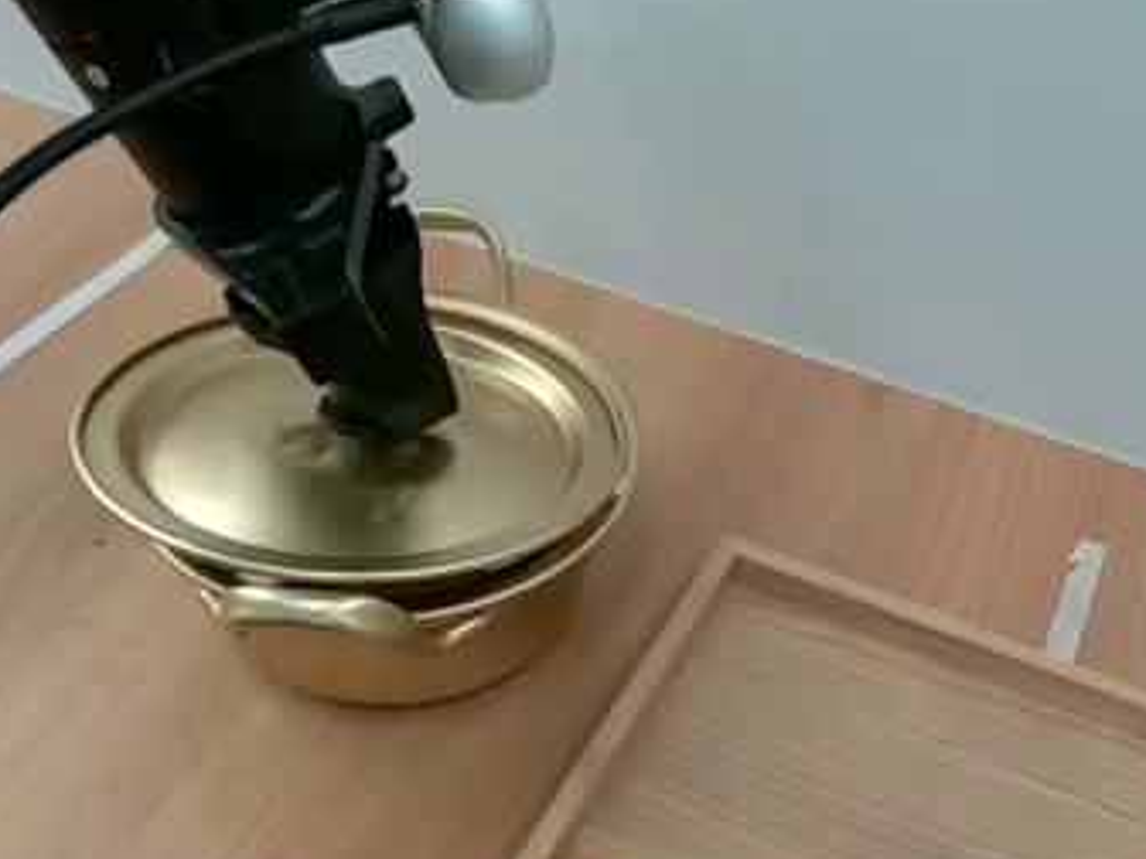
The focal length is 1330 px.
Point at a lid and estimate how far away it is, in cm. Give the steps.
Location: (206, 448)
Edge pixels: (86, 477), (632, 418)
Size in pixels = √((632 − 86)² + (477 − 418)²) = 549 px
Actual size ≈ 16.8 cm
Depth = focal length × actual size ÷ size in pixels = 1330 × 16.8 ÷ 549 = 40.7 cm
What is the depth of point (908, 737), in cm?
45.1
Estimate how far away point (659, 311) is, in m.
0.616
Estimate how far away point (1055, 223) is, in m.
0.518
